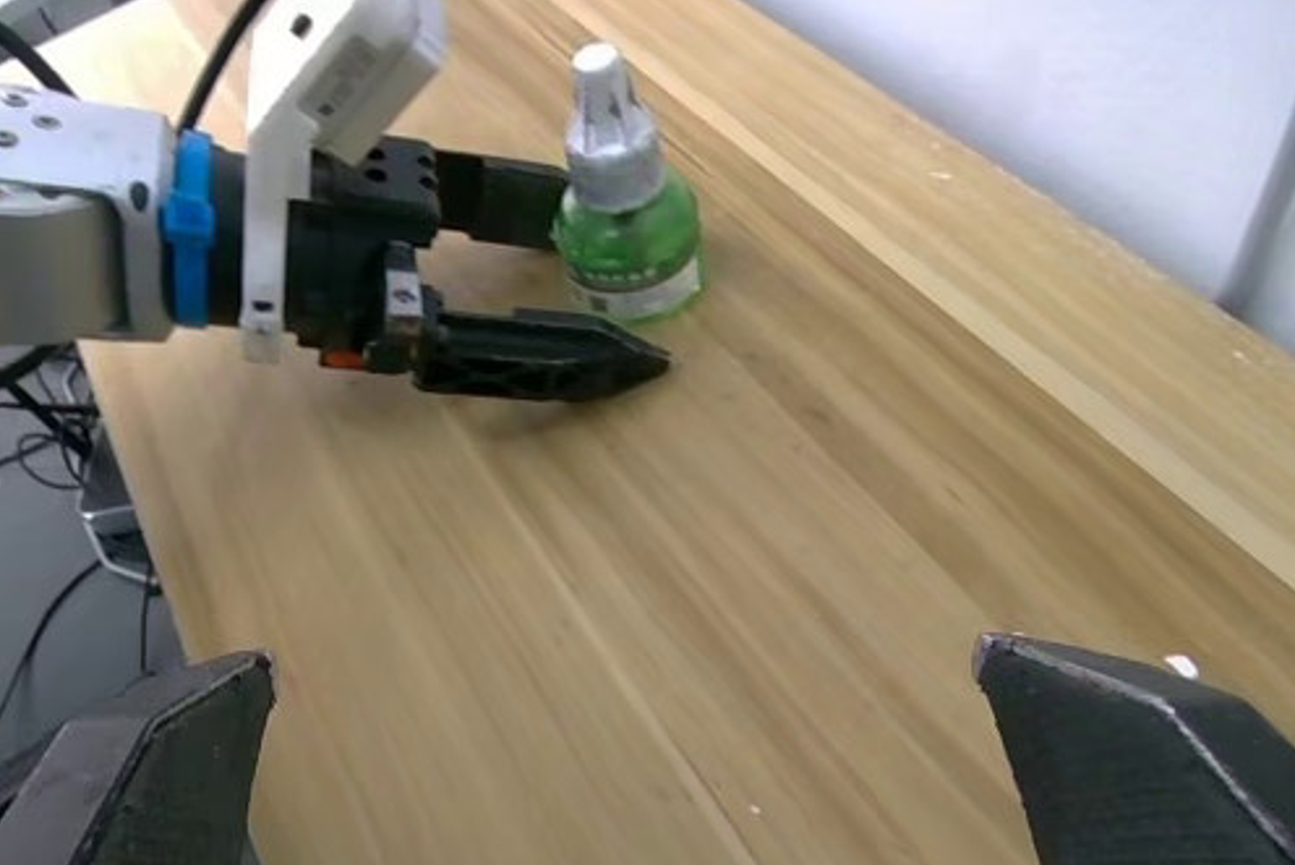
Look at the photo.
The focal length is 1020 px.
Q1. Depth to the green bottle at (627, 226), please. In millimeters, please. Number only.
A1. 299

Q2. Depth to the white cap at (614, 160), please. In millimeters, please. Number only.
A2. 285

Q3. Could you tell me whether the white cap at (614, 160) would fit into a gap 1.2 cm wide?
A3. no

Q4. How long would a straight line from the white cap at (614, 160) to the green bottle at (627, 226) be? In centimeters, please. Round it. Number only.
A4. 2

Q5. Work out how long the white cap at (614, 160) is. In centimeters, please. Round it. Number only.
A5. 4

